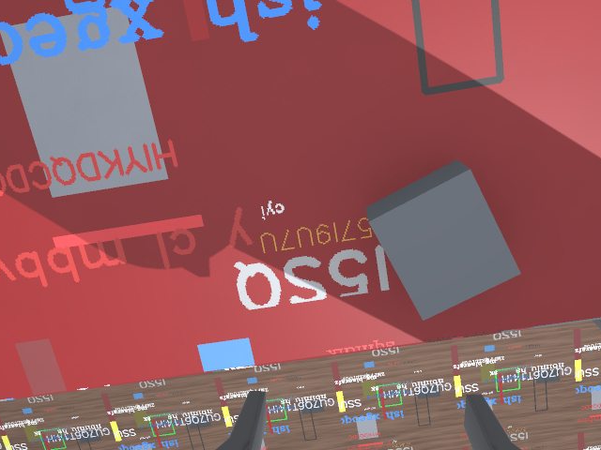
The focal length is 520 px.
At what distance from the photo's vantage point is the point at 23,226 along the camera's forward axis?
0.758 feet

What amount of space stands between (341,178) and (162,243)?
82 millimetres

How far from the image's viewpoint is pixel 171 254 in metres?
0.23

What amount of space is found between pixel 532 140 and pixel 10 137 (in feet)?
0.69

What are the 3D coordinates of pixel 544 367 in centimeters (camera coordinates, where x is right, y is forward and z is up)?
(56.2, 118.0, -33.0)

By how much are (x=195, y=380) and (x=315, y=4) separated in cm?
117.0

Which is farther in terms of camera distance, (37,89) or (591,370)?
(591,370)

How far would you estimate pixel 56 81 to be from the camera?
213 mm

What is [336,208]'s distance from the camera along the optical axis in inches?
8.63

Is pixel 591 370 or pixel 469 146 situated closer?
pixel 469 146

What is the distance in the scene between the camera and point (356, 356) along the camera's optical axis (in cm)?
120.4

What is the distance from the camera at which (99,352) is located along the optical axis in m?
0.25

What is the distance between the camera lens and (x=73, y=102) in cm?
21.5

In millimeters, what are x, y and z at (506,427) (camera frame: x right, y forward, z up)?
(494, 1229, -484)

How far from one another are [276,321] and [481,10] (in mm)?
153

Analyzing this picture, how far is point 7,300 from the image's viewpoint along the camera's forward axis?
0.792ft
